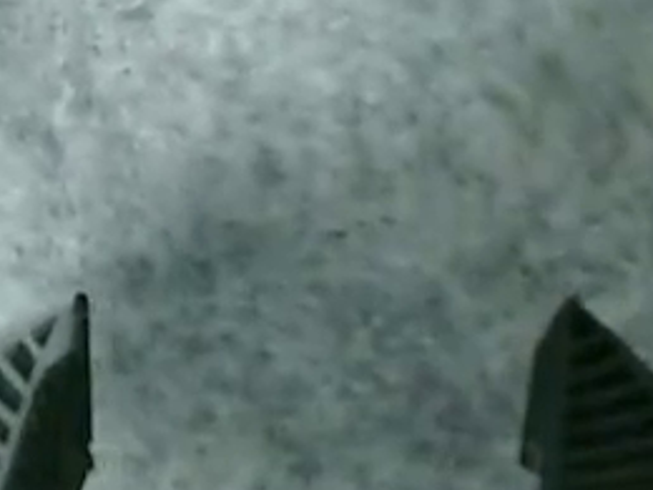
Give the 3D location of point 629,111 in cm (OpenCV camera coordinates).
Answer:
(3.6, -1.6, 14.4)

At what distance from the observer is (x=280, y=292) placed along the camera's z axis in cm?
14.8

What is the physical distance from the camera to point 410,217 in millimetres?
146

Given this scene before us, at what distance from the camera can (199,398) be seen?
0.151 m

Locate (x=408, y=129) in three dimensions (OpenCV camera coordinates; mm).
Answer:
(10, -14, 142)

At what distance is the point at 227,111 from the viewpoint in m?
0.139

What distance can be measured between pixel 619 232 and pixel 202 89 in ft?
0.180

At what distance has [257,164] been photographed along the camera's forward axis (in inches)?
5.57

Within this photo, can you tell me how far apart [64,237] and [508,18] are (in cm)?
6.1

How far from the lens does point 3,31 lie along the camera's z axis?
130 millimetres

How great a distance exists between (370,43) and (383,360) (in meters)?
0.042

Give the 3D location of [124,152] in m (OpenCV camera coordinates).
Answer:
(-0.025, -0.011, 0.139)

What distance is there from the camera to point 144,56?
0.441ft

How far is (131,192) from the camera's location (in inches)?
5.55

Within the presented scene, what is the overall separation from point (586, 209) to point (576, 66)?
1.8 centimetres

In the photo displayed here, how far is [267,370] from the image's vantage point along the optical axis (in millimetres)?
151

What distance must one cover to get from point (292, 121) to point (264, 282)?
2.1cm

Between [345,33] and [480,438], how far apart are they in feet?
0.186
